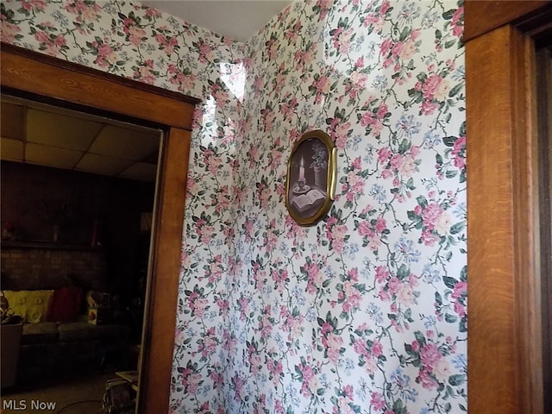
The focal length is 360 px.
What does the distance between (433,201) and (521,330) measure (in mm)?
354

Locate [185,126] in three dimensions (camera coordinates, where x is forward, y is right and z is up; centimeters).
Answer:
(177, -44, 39)

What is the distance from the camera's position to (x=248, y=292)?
1.68 meters

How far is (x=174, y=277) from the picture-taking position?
168cm

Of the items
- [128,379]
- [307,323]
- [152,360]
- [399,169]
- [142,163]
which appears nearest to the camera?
[399,169]

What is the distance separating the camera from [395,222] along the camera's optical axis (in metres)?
1.06

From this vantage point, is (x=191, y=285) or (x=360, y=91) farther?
(x=191, y=285)

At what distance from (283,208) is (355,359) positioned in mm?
660

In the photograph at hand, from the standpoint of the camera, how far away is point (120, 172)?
4984 millimetres

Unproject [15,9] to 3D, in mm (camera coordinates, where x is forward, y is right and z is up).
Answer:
(1416, -1013, 765)

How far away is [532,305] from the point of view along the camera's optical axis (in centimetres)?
79

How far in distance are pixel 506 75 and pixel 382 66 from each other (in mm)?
404

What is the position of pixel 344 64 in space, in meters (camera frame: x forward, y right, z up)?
(1.32, 0.25, 0.52)

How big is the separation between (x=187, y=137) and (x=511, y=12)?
136 cm

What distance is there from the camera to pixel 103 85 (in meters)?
1.58

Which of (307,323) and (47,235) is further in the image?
(47,235)

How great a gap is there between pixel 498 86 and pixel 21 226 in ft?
18.0

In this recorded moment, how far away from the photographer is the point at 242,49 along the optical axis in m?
1.99

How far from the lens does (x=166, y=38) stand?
1.76 metres

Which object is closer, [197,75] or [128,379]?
[197,75]

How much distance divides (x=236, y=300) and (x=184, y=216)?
47 centimetres

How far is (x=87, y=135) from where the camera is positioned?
343 cm

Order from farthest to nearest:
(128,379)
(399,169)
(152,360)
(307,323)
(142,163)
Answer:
(142,163)
(128,379)
(152,360)
(307,323)
(399,169)
